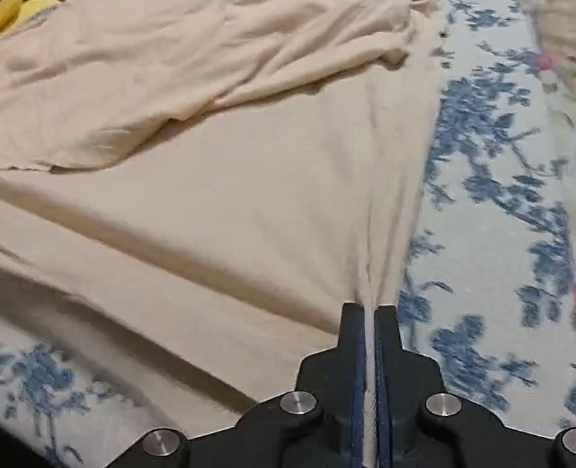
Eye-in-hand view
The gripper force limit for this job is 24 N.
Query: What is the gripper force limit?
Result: 24 N
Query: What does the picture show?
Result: A dark gripper is pinching a piece of beige cloth that lies over white fabric with a blue floral pattern.
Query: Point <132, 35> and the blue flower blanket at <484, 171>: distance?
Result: 321 mm.
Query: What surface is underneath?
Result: It is a white fabric with a blue floral print.
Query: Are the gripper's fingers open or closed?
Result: They are closed on a pinch of cloth.
